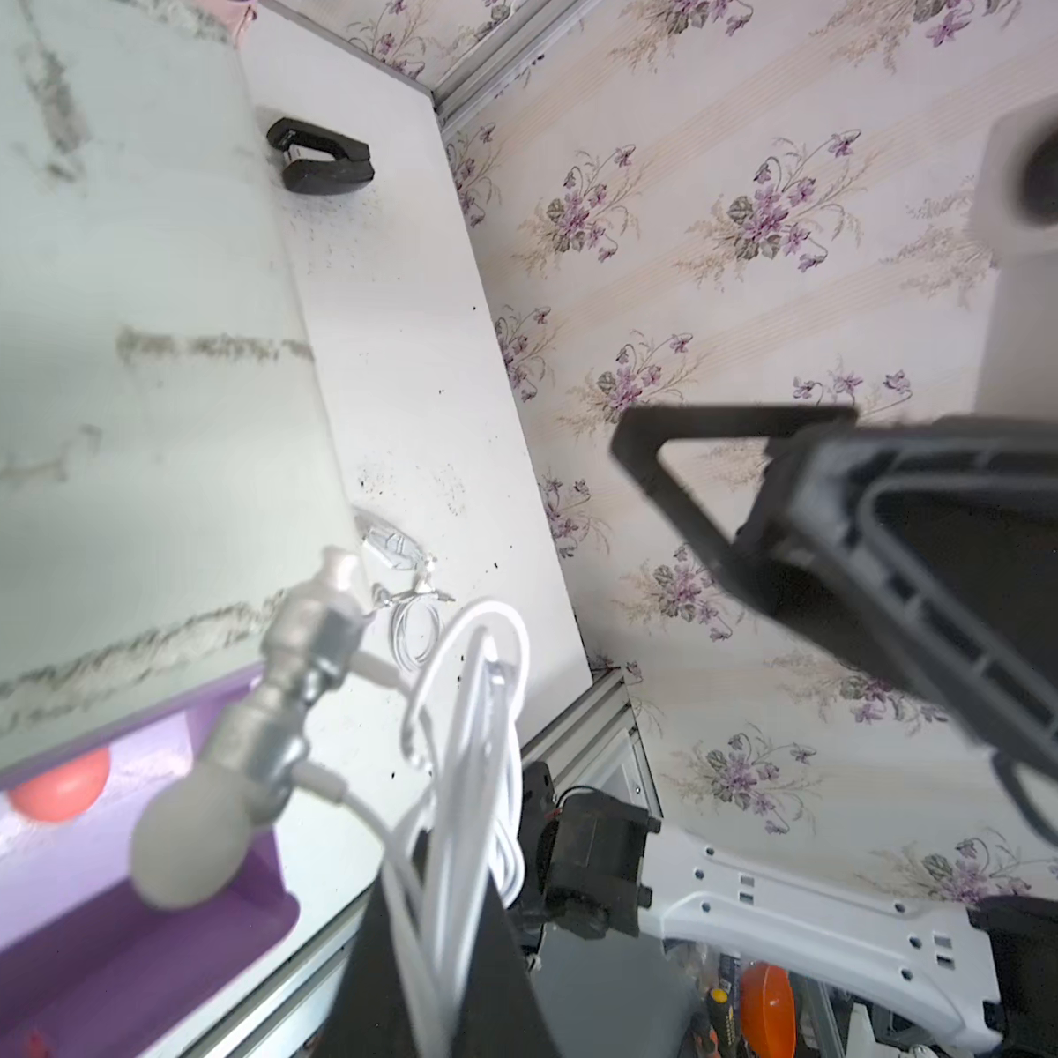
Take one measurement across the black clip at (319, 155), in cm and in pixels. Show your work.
Actual size ≈ 5.9 cm
Opposite edges: (306, 193), (328, 131)
Apparent size = √((328 - 306)² + (193 - 131)²) = 66 px
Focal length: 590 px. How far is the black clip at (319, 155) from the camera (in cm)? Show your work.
Distance from the camera = focal length × actual size / apparent size = 590 × 5.9 / 66 = 52.7 cm
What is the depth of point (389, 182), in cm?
63.3
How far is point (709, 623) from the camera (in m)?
0.708
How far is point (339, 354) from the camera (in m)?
0.525
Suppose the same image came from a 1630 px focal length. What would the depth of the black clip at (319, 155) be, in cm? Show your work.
Distance from the camera = focal length × actual size / apparent size = 1630 × 5.9 / 66 = 145.7 cm
